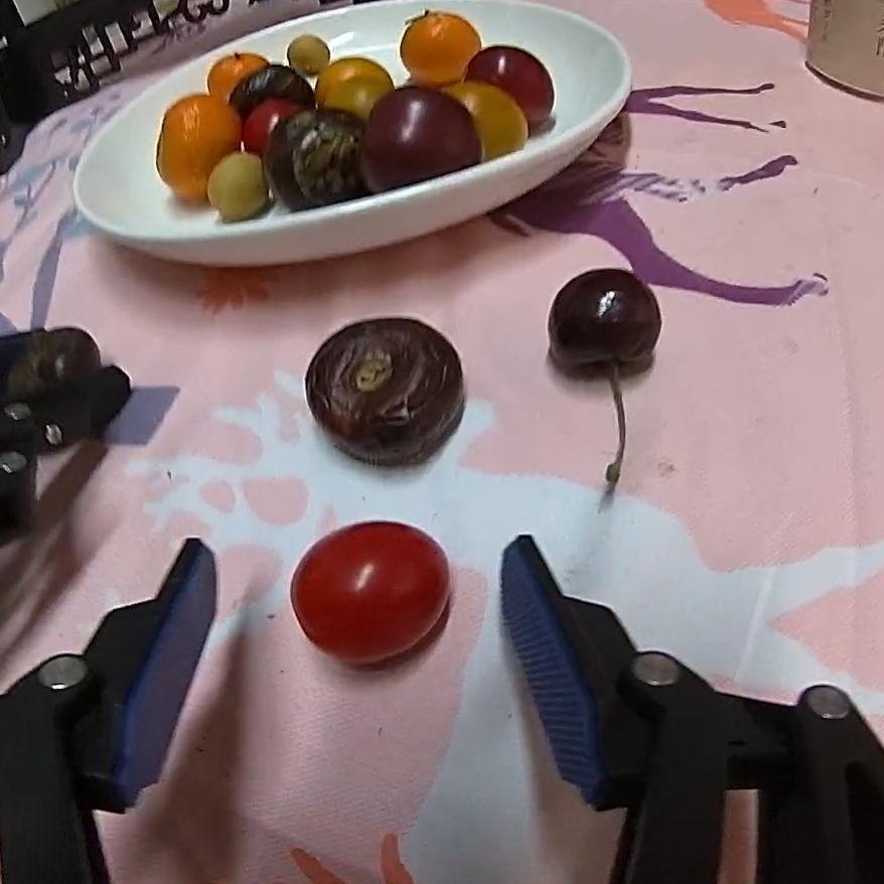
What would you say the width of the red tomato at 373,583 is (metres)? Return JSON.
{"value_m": 0.032}
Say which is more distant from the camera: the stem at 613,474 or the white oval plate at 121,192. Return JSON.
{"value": "white oval plate"}
